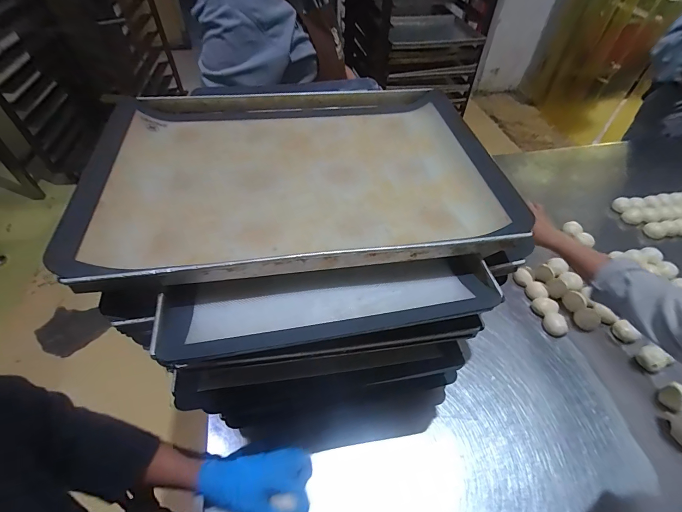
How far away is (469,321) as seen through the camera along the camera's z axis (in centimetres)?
42.5

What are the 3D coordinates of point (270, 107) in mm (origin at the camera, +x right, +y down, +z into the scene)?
(-127, -268, 627)

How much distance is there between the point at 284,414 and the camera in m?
0.50

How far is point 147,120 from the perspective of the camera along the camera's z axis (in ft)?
1.86

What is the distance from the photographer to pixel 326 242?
44.0 centimetres

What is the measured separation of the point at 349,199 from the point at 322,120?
211 millimetres

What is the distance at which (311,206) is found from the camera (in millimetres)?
470

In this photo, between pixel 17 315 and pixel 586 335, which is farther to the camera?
pixel 17 315

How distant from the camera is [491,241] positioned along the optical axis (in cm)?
41.5

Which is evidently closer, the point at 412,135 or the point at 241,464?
the point at 241,464

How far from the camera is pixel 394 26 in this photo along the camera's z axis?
6.500ft

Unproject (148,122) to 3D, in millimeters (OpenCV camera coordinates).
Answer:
(-314, -218, 567)

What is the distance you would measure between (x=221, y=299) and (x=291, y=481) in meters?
0.29

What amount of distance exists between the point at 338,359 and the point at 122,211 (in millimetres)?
327

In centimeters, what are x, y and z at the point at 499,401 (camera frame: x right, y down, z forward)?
(27.6, 25.3, 60.6)

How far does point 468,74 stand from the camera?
202.0 cm

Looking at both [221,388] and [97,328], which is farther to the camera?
[97,328]

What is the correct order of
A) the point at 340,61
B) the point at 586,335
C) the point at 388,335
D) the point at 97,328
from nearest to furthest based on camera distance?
1. the point at 388,335
2. the point at 586,335
3. the point at 340,61
4. the point at 97,328

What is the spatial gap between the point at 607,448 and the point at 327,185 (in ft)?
1.99

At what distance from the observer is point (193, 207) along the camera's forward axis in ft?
1.50

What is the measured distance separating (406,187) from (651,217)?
0.80 metres

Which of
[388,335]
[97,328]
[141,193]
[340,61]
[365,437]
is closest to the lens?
[388,335]

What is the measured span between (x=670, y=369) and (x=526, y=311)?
0.26 metres
